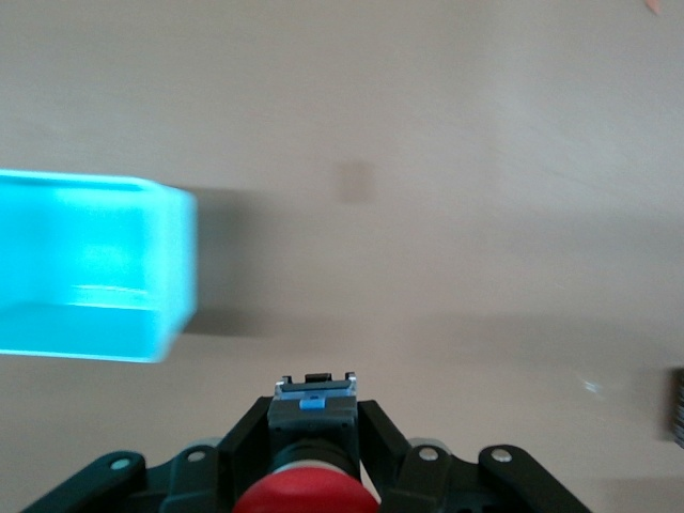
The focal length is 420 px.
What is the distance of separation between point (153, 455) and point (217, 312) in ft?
0.444

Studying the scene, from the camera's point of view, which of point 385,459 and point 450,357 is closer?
point 385,459

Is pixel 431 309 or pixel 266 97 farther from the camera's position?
pixel 431 309

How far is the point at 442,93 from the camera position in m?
0.282

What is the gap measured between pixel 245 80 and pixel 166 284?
5.77 inches

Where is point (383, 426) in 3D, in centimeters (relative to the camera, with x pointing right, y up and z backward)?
(1.2, -5.3, -13.2)

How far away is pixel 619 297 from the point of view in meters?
0.309

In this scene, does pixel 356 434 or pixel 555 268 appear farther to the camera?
pixel 555 268

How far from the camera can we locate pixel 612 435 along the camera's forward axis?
1.082 ft

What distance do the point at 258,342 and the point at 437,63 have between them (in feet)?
0.779

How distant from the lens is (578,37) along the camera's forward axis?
0.276 m

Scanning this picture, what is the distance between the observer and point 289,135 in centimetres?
28.8

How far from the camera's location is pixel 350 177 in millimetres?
293

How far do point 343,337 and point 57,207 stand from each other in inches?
9.02

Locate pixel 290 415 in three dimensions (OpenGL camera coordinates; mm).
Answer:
(-18, -50, -134)

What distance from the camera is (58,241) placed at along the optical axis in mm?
301

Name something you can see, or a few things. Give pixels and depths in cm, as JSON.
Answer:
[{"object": "red button", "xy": [308, 494], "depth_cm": 9.9}, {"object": "cyan box", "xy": [91, 268], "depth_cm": 30.6}]

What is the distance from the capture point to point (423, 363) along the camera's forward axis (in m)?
0.319
